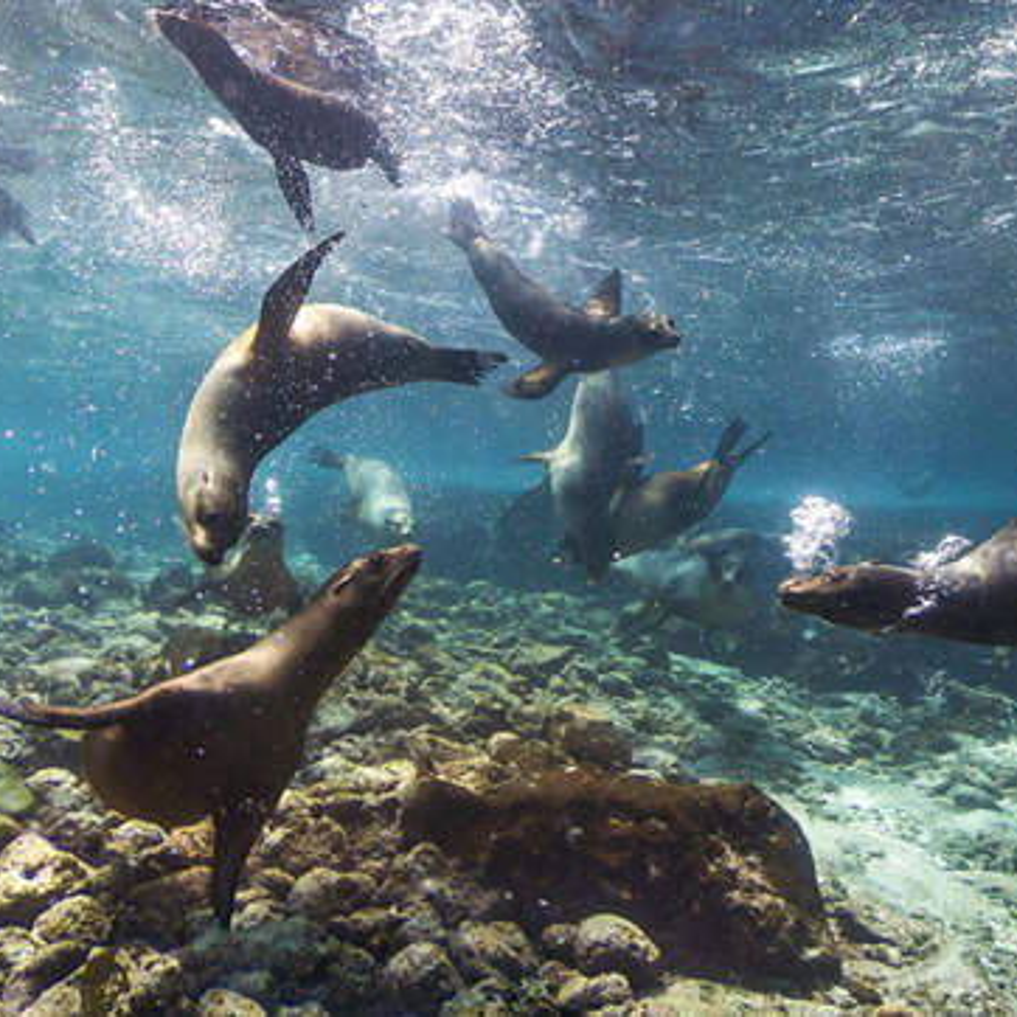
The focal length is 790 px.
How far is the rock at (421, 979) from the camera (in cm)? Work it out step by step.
Endpoints: (380, 979), (462, 979)
Physical size ≈ 30.2 cm
Apparent size = 462 - 380 = 82 px
Distance from the camera = focal length × physical size / apparent size = 790 × 30.2 / 82 = 291.0 cm
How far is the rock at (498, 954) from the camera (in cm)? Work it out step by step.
Endpoints: (450, 949), (535, 951)
Physical size ≈ 34.1 cm
Apparent size = √((535 - 450)² + (951 - 949)²) = 85 px
Distance from the camera = focal length × physical size / apparent size = 790 × 34.1 / 85 = 316.9 cm
